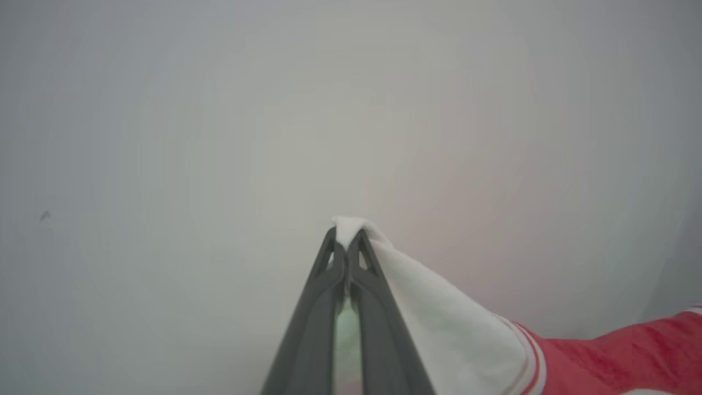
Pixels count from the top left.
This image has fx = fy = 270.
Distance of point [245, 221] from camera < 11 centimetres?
no
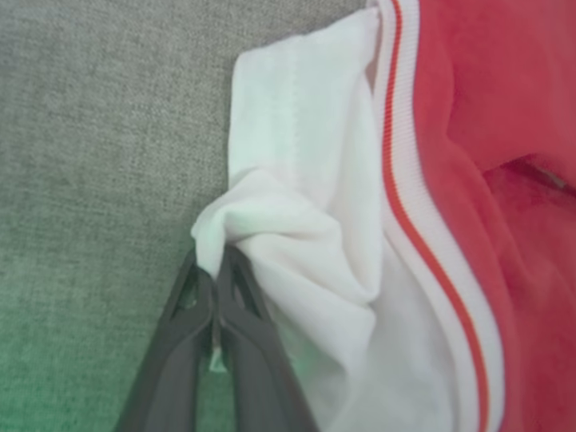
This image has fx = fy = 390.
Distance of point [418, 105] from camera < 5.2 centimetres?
no
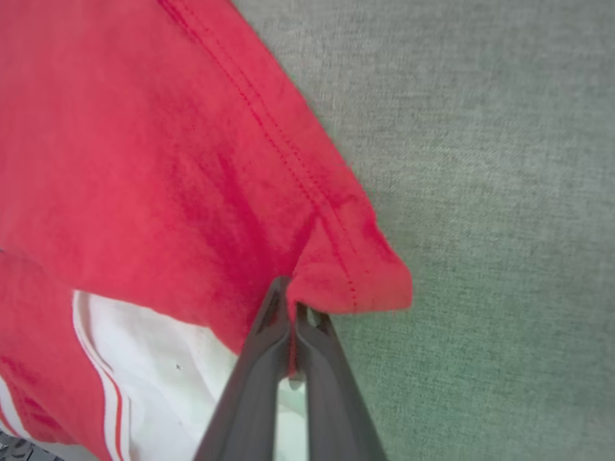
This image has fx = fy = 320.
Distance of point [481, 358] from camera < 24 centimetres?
yes
